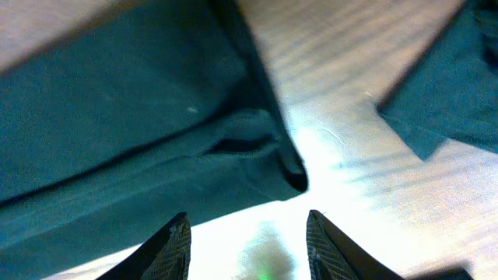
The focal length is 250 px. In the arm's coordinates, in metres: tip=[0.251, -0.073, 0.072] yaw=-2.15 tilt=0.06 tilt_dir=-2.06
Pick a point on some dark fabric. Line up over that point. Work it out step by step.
Dark fabric: at (441, 107)
Going straight down, the gripper lands at: (240, 139)
Offset right in the image: about 0.128 m
Offset up in the image: about 0.023 m
Image right, in the arm's axes = (cos(yaw), sin(yaw)) = (cos(-2.15), sin(-2.15)) = (-0.547, -0.837)
Image up, in the arm's axes = (-sin(yaw), cos(yaw)) = (0.837, -0.547)
Move = offset right * image right + offset up * image up = 0.128 * (-0.547, -0.837) + 0.023 * (0.837, -0.547) = (-0.051, -0.120) m
New position = tip + move = (0.251, -0.073) + (-0.051, -0.120) = (0.200, -0.193) m
Distance to move = sqrt((-0.051)^2 + (-0.120)^2) = 0.130 m
Lined up before moving (within 0.02 m)? 0.130 >= 0.02, so no
